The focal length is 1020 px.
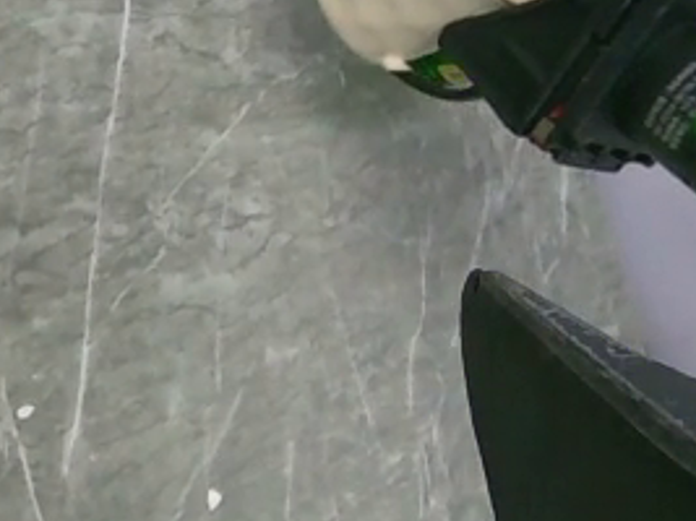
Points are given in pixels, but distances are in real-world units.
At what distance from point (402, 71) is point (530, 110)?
0.331ft

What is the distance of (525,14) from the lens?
1.467ft

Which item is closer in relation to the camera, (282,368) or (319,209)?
(282,368)

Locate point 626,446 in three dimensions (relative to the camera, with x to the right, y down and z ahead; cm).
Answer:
(2.4, 1.6, 9.5)

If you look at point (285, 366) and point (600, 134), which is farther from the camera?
point (285, 366)

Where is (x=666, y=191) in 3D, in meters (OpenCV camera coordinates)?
(0.244, -0.056, 0.829)

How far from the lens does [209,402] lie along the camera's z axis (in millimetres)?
495

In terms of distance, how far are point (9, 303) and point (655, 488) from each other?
1.241 ft

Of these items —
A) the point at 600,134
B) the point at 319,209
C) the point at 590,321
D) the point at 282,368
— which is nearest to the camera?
the point at 600,134

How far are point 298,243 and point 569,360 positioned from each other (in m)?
0.455

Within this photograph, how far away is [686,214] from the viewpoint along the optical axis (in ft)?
2.696

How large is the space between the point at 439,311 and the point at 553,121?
23.6 centimetres

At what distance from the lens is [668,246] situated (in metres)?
0.834

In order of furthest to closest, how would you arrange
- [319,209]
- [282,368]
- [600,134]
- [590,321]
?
[590,321]
[319,209]
[282,368]
[600,134]

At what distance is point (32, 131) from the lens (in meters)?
0.452

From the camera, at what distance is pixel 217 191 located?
52.6 cm

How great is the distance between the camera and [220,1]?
1.821ft

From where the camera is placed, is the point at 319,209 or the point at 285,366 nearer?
the point at 285,366

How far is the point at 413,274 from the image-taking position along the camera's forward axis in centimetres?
62.6

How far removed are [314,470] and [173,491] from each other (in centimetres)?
9.0

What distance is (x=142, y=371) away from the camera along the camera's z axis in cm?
47.1

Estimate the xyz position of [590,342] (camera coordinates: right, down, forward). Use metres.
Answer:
(0.026, 0.009, 0.117)

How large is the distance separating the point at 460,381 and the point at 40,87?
0.313 m
